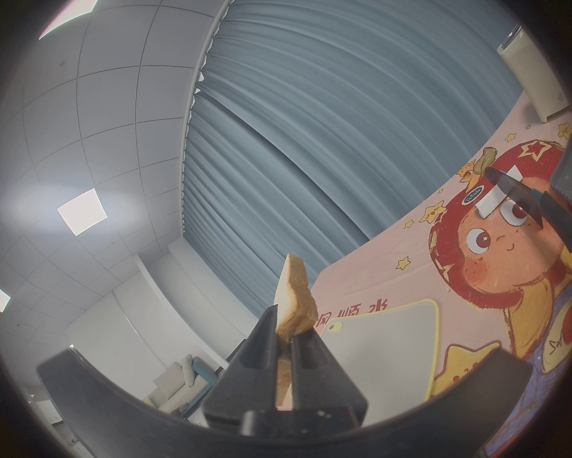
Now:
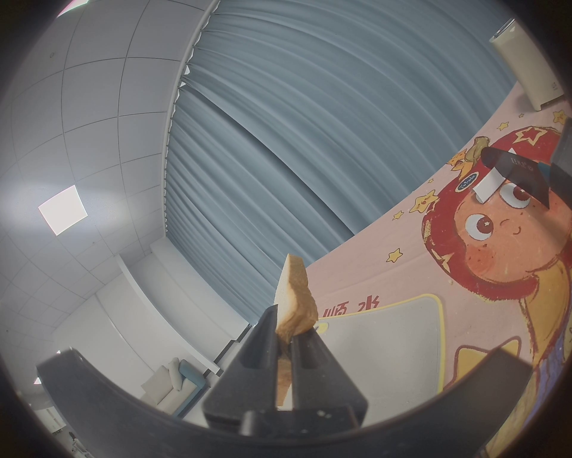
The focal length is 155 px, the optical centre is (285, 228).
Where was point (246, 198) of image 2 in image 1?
[262, 201]
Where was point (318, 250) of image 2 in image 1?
[334, 253]
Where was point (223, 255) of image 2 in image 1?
[239, 256]
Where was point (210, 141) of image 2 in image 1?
[227, 147]
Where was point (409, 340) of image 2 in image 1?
[409, 338]
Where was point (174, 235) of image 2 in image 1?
[191, 235]
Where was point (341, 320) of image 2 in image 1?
[353, 320]
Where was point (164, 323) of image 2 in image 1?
[180, 320]
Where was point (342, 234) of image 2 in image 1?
[357, 239]
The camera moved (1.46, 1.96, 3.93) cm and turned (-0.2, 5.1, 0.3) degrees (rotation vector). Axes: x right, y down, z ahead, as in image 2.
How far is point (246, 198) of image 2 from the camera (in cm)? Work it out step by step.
In image 1: (262, 201)
Lens distortion: small
Without the rotation = (262, 201) rotated by (0.2, -5.1, -0.3) degrees = (248, 200)
Disparity in x = 248 − 246 = 2 px, too small to triangulate
Estimated depth ≈ 134.6 cm
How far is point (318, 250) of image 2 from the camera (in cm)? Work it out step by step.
In image 1: (334, 253)
Lens distortion: small
Without the rotation = (334, 253) rotated by (0.2, -5.1, -0.3) degrees = (319, 252)
Disparity in y = 252 − 250 = 2 px, too small to triangulate
Estimated depth ≈ 124.0 cm
